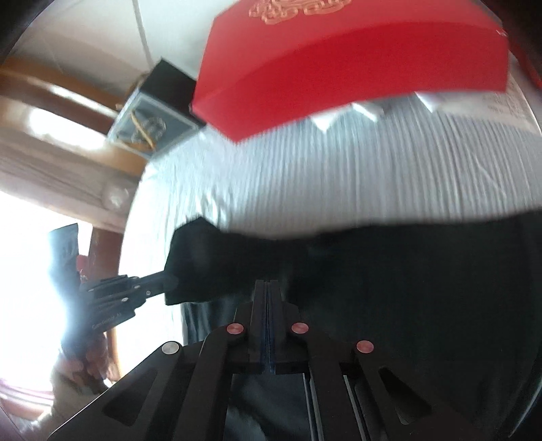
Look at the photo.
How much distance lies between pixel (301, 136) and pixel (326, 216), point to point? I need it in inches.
approximately 4.5 in
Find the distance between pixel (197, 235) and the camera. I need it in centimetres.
approximately 23.2 cm
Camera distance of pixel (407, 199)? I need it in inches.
approximately 6.3 in
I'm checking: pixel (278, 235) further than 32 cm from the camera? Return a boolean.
false
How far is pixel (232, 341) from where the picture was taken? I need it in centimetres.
approximately 6.9 cm
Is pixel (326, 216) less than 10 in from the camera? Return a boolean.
true
